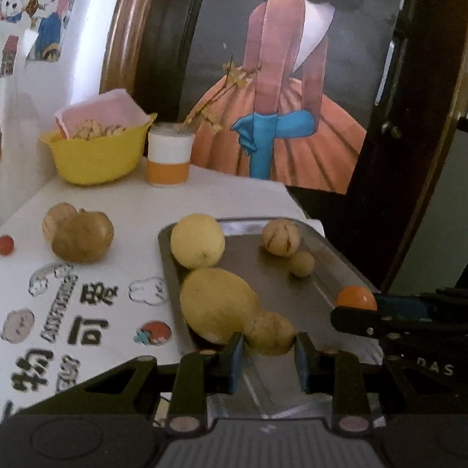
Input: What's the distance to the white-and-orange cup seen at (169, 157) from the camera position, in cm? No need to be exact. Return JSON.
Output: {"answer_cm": 44}
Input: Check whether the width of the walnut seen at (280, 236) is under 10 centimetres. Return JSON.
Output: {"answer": true}
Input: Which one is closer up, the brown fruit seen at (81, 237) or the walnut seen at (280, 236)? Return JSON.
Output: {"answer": "brown fruit"}
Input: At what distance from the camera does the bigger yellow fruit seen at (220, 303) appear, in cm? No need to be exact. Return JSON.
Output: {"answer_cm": 20}
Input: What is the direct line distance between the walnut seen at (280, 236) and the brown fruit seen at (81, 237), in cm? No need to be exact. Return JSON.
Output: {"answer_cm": 21}
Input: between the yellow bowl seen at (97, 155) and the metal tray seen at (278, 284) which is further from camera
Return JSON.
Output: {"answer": "yellow bowl"}
